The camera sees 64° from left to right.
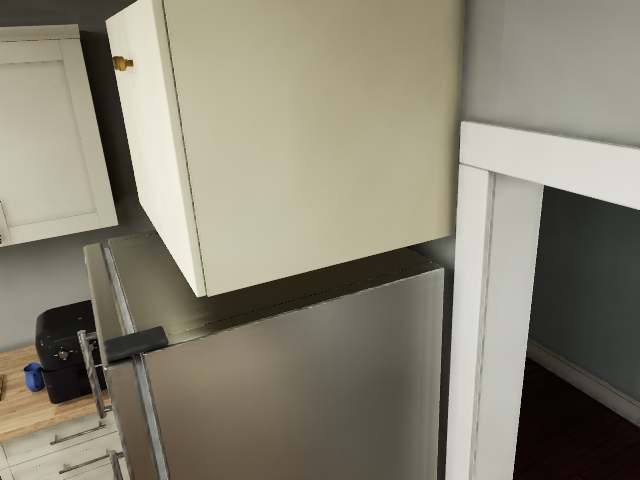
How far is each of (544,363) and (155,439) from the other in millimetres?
3215

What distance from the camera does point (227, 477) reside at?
3.363 feet

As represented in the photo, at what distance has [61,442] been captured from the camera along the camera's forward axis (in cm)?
202.2

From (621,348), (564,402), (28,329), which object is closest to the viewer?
(28,329)

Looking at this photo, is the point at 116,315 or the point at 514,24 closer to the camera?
the point at 514,24

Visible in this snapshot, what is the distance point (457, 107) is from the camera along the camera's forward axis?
1023mm

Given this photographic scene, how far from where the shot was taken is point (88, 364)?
1.432m

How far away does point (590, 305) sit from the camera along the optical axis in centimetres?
311.5

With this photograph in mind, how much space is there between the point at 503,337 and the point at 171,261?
78.1cm

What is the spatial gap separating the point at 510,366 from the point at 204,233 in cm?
76.3

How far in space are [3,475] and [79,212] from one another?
103.8 cm

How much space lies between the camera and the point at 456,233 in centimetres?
109.3

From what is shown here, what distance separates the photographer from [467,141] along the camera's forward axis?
1004mm

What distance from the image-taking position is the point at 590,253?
3040mm

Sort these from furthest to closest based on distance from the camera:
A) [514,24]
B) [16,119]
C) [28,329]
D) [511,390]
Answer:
[28,329] → [16,119] → [511,390] → [514,24]

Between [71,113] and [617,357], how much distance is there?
10.216 ft

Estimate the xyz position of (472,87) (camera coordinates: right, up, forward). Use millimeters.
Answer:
(292, 292, 987)

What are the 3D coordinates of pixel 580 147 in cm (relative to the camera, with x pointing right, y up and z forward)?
(39.6, 14.1, 78.4)

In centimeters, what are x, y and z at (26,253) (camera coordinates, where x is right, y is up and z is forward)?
(-132.0, -6.1, 232.0)

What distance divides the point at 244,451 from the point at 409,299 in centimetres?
45.5

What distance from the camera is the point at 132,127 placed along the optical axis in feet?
4.111

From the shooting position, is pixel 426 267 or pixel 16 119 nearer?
pixel 426 267

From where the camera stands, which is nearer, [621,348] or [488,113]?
[488,113]
